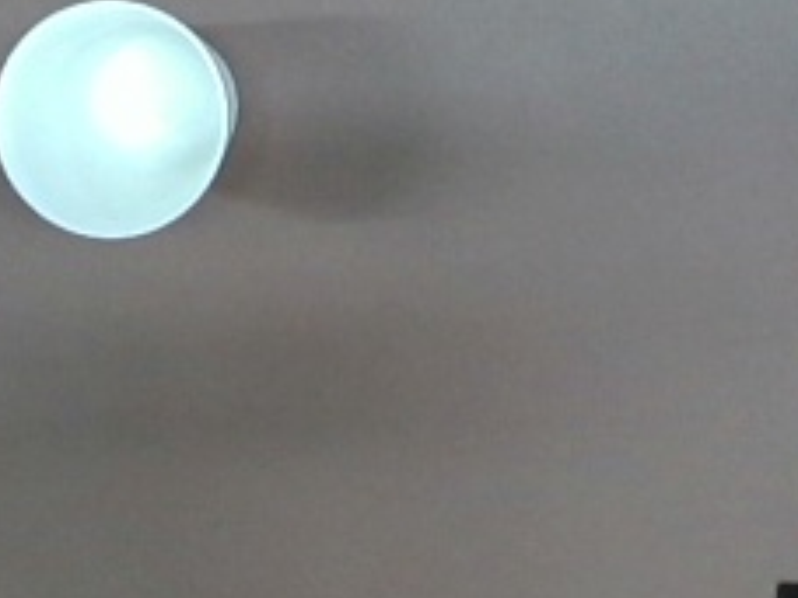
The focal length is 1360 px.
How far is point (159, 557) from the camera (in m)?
0.527
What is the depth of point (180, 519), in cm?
52.6
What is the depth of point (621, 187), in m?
0.510
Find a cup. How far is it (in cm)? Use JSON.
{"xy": [117, 106], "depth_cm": 50.8}
